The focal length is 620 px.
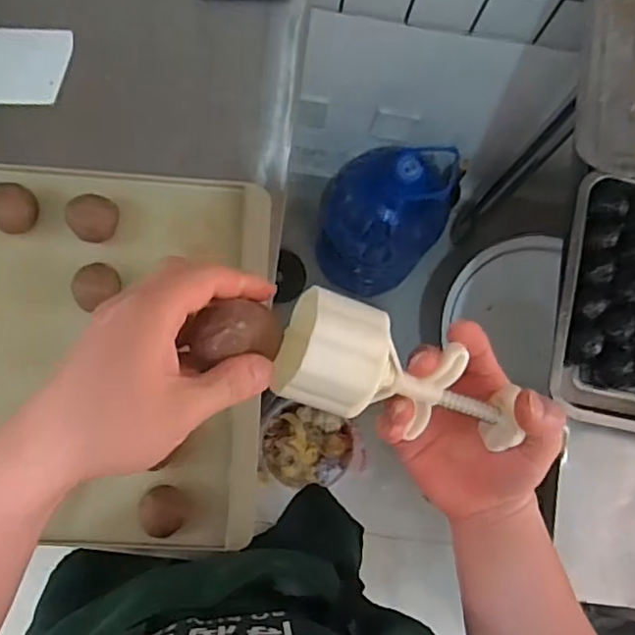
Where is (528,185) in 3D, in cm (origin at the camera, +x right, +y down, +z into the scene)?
(38.0, -22.4, 120.6)

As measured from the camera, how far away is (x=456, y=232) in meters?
1.493

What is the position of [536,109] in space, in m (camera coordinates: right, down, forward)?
(0.385, -0.354, 1.201)

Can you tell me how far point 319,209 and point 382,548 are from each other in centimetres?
80.0

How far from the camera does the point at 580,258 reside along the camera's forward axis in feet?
2.288

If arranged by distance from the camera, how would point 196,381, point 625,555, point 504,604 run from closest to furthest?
point 196,381, point 504,604, point 625,555

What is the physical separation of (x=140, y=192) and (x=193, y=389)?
43.6 cm

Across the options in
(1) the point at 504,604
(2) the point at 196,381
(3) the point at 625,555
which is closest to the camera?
(2) the point at 196,381

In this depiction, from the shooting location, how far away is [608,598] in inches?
25.45

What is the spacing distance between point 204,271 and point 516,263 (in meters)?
0.993

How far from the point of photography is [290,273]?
1430 millimetres

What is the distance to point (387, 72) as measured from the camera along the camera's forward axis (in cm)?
116.2

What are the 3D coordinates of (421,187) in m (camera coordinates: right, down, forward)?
(0.174, -0.209, 1.132)

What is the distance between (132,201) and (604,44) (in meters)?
0.564

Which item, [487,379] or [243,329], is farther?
[487,379]

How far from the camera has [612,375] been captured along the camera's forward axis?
0.675 meters

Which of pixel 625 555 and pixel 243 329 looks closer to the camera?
pixel 243 329

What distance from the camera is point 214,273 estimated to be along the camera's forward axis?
0.330 m

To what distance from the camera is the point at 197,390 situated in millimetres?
311

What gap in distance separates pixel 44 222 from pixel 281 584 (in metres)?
0.452

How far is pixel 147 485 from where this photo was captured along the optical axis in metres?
0.602

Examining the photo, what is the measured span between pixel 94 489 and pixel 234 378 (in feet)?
1.183

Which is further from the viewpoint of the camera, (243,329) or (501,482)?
(501,482)
